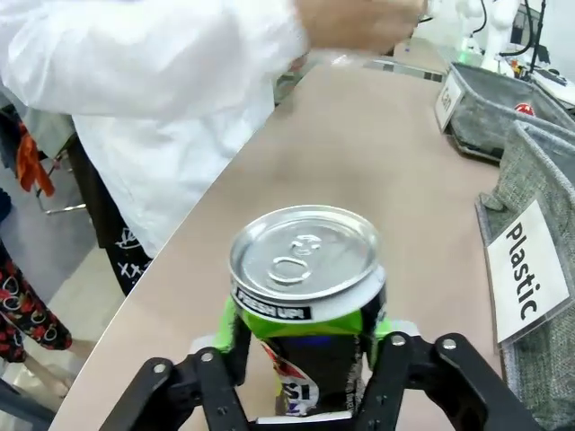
* **depth of the dark can at pixel (305, 270) (millimetres):** 107
* **further back: pixel (339, 349) or pixel (88, 329):** pixel (88, 329)
* **pixel (518, 83) / the dark can at pixel (305, 270) distance (millimetres):** 713
* **pixel (499, 355) observed depth (millimetres):** 199
